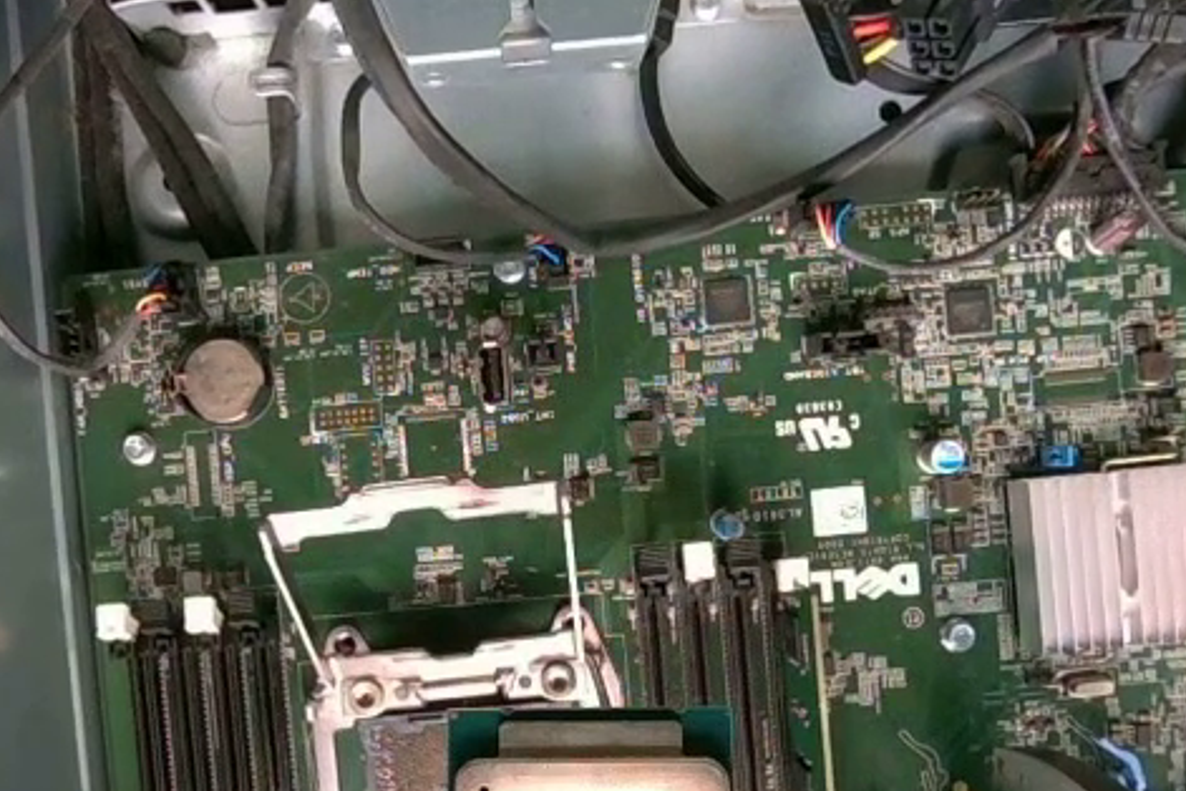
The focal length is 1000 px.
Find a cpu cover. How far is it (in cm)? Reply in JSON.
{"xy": [409, 497], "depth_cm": 24.3}
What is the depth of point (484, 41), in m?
0.160
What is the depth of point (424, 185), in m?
0.255
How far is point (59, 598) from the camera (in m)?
0.237
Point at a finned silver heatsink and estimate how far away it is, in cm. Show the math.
Location: (1116, 563)
Endpoints: (1109, 472), (1127, 648)
Apparent size = sqrt((1127 - 1109)^2 + (648 - 472)^2) = 177 px
Physical size: about 4.1 cm
Depth = focal length * physical size / apparent size = 1000 * 4.1 / 177 = 23.2 cm
